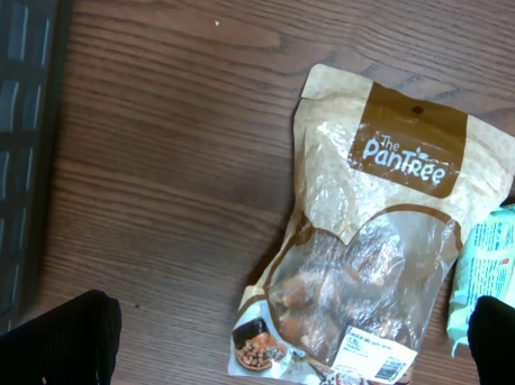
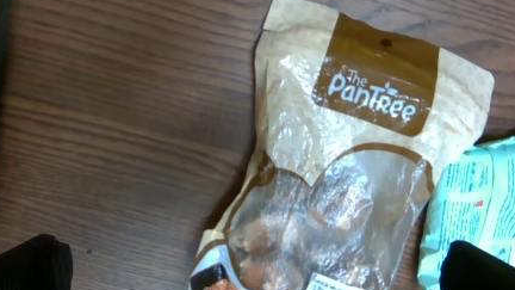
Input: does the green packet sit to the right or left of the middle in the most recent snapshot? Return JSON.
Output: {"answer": "right"}
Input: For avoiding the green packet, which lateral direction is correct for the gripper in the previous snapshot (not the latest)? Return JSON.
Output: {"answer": "left"}
